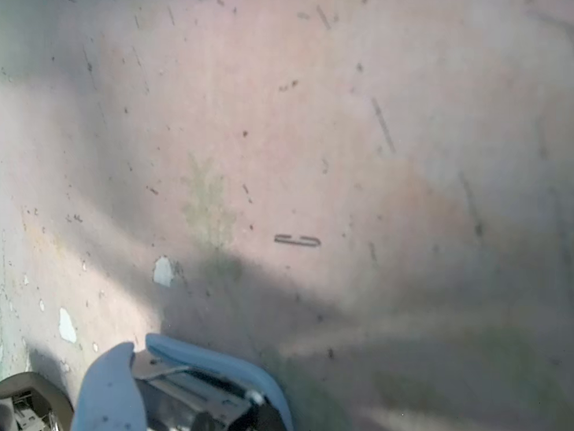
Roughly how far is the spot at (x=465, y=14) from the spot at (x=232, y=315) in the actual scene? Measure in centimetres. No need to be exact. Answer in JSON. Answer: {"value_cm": 8}
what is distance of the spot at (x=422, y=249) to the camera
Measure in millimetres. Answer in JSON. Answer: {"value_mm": 74}
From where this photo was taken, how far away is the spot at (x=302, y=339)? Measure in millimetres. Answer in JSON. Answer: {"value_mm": 95}
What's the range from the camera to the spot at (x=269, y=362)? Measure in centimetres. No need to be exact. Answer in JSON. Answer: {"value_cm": 10}
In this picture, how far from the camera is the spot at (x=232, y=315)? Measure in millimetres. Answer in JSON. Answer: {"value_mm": 108}
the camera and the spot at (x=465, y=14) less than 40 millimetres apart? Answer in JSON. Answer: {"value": false}
